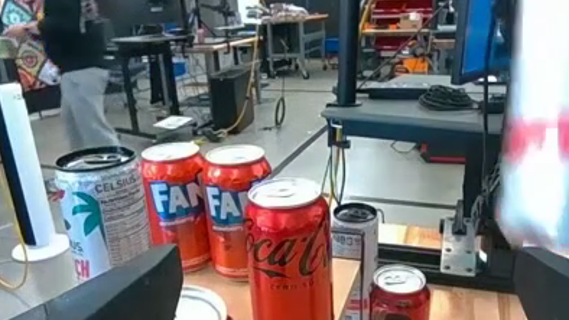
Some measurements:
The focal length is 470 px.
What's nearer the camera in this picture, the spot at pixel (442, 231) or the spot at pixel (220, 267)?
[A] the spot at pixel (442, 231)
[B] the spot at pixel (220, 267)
B
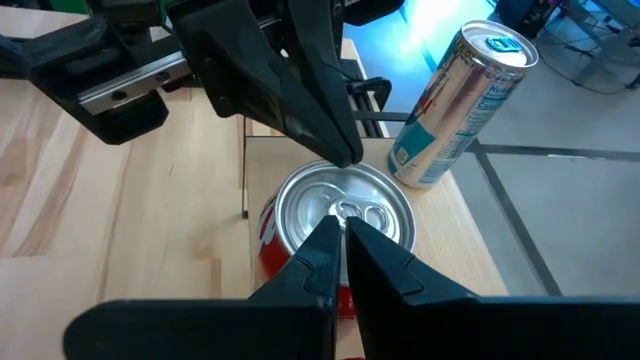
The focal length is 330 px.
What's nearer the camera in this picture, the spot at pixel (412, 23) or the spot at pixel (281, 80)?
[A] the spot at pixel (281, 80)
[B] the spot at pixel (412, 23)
A
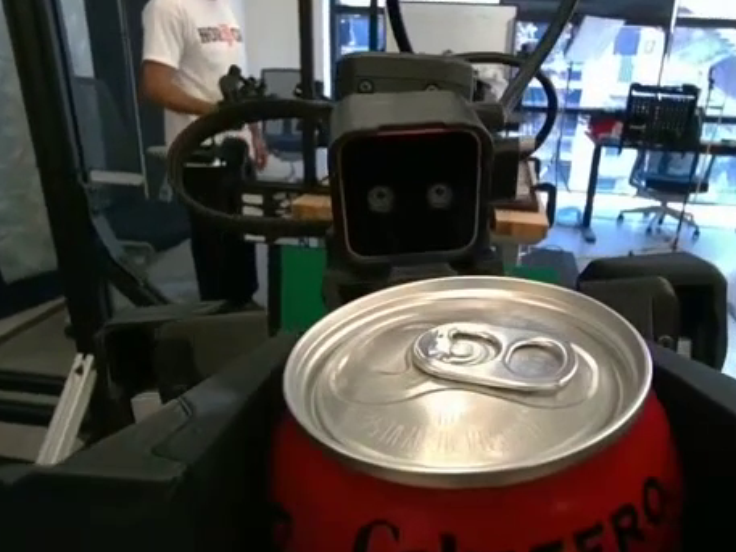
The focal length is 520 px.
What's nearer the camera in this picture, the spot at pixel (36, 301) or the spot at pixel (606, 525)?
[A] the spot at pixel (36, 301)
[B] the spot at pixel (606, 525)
B
